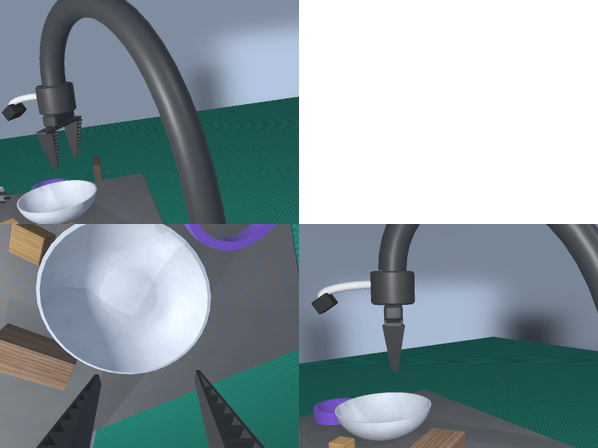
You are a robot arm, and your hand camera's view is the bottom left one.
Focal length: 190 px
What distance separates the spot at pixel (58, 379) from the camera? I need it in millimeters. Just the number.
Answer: 251
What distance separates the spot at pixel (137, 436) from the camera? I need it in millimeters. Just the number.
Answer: 1731
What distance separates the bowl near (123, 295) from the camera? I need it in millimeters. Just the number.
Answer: 219
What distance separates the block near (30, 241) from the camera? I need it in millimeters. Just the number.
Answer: 166
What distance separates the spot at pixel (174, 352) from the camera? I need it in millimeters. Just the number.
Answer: 222
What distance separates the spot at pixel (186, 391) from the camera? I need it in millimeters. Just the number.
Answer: 320
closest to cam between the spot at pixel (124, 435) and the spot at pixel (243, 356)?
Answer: spot at pixel (243, 356)
